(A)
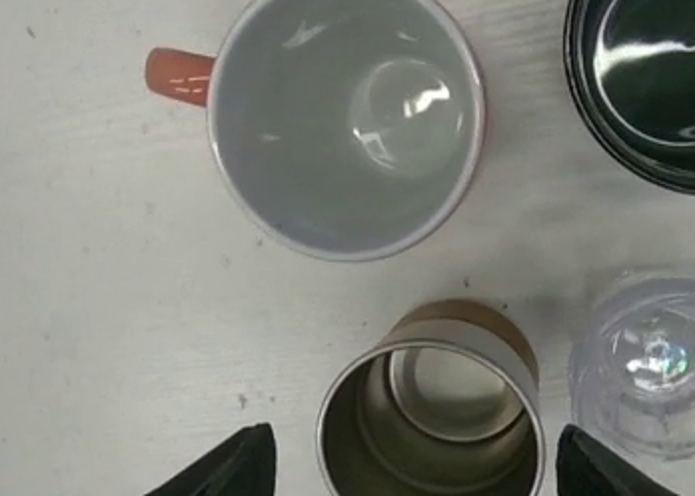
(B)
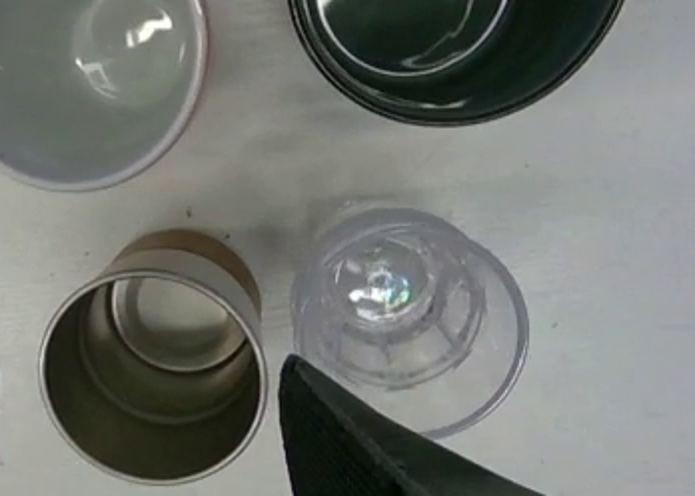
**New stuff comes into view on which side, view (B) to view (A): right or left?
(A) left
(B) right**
A

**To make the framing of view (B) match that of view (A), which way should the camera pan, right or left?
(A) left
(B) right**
A

